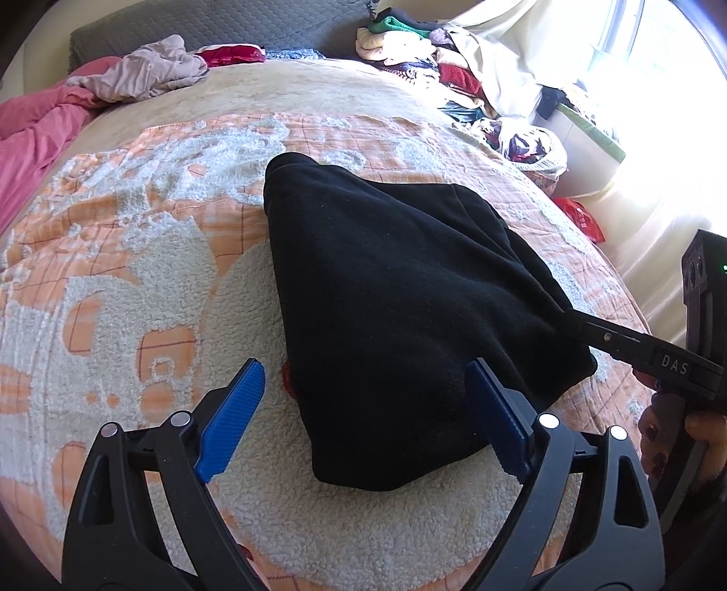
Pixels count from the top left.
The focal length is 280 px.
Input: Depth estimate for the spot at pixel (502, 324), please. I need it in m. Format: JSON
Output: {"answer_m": 0.142}
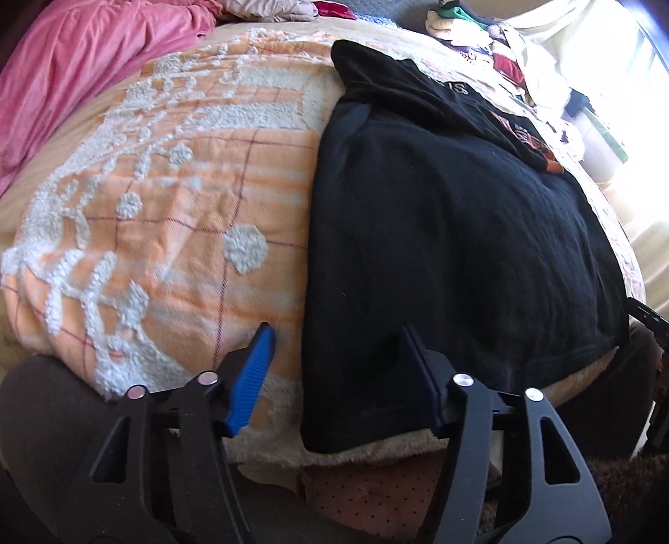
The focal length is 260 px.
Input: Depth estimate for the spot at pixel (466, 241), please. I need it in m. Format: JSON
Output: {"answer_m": 0.147}
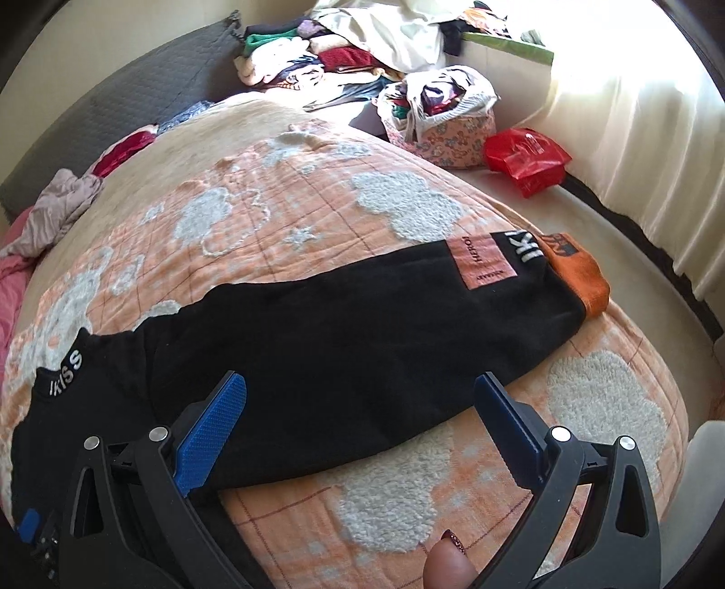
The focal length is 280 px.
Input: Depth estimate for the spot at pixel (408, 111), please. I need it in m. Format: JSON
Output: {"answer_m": 1.023}
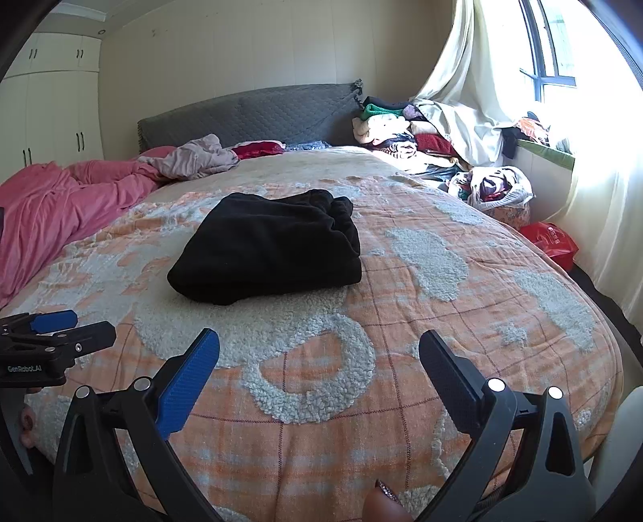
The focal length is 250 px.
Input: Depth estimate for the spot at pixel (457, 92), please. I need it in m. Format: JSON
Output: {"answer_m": 1.434}
